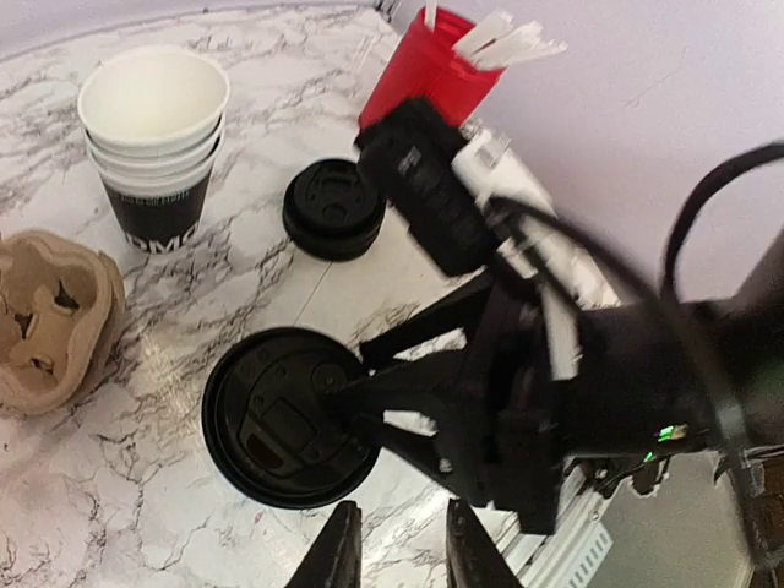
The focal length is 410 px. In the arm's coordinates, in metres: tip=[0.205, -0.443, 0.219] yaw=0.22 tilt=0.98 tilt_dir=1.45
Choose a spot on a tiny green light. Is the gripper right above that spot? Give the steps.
Tiny green light: pixel (669, 434)
Going straight down, the gripper lands at: (314, 507)
Error right in the image: about 0.080 m
Error up in the image: about 0.016 m
Image right, in the arm's axes = (cos(yaw), sin(yaw)) = (cos(0.22), sin(0.22)) = (0.976, 0.218)
Image up, in the arm's axes = (-sin(yaw), cos(yaw)) = (-0.218, 0.976)
Move = error right * image right + error up * image up = 0.080 * (0.976, 0.218) + 0.016 * (-0.218, 0.976) = (0.075, 0.033) m
New position = tip + move = (0.205, -0.443) + (0.075, 0.033) = (0.280, -0.410) m
Distance to move = sqrt(0.075^2 + 0.033^2) = 0.082 m
Lined up (within 0.02 m)? 0.082 >= 0.02, so no
